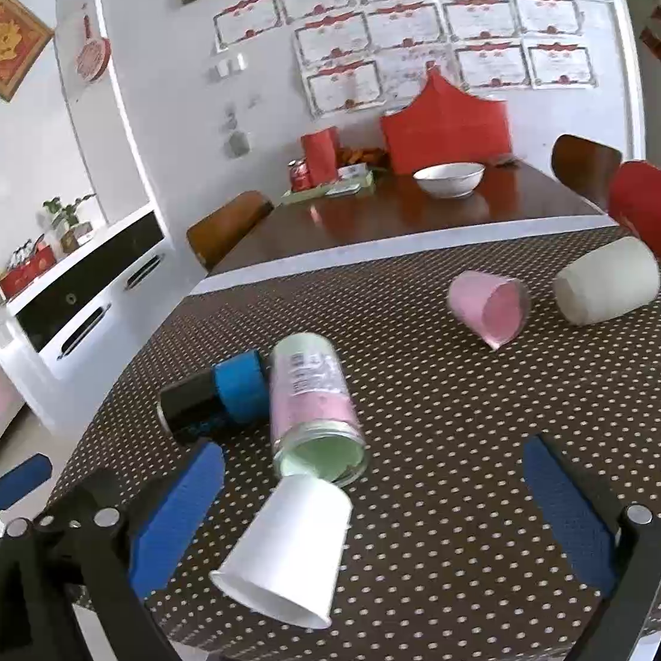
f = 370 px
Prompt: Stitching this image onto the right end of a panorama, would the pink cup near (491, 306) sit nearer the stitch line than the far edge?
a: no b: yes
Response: a

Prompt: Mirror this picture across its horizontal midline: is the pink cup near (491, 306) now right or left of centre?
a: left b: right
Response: b

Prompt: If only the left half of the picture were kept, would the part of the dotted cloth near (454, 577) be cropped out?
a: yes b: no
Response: a

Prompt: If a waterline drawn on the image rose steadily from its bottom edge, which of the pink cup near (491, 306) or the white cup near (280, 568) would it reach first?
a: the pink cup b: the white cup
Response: b

